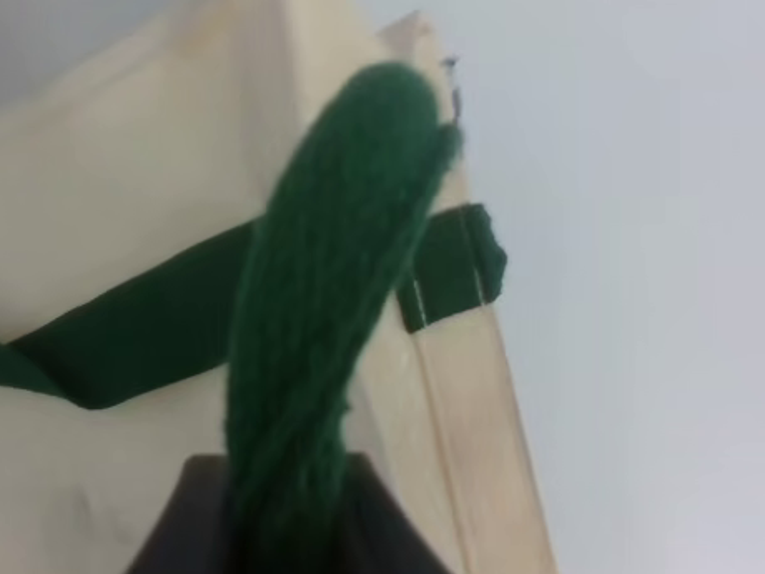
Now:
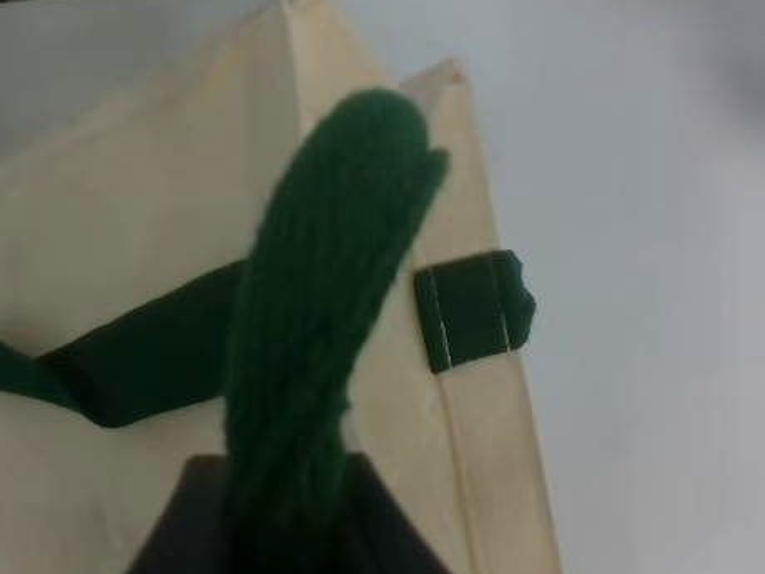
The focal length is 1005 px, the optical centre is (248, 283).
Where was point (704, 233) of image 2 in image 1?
[746, 226]
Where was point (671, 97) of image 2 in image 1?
[716, 80]
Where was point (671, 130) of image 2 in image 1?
[715, 115]
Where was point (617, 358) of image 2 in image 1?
[650, 355]
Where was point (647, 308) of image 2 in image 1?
[683, 303]
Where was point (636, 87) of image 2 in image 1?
[680, 69]
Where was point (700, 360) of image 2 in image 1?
[737, 359]
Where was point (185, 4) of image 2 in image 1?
out of view
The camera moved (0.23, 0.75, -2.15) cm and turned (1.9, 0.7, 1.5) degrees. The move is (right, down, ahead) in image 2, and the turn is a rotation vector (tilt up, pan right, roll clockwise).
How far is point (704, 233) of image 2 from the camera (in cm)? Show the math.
In image 1: (746, 226)
Lens distortion: small
Without the rotation = (746, 226) rotated by (-1.9, -0.7, -1.5) degrees = (729, 247)
Parallax in x = 729 - 704 = 25 px
Pixels from centre = 729 - 248 = 481 px
Depth = (focal length · move right - pixels from centre · move ahead) / parallax = (1005 · 0.23 - 481 · (-2.15)) / 25 = (231.15 - (-1034.15)) / 25 = 1265.3 / 25 = 50.6 cm
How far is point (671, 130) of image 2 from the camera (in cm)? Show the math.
In image 1: (715, 115)
Lens distortion: small
Without the rotation = (715, 115) rotated by (-1.9, -0.7, -1.5) degrees = (694, 138)
Parallax in x = 694 - 671 = 23 px
Pixels from centre = 694 - 248 = 446 px
Depth = (focal length · move right - pixels from centre · move ahead) / parallax = (1005 · 0.23 - 446 · (-2.15)) / 23 = (231.15 - (-958.9)) / 23 = 1190.05 / 23 = 51.7 cm
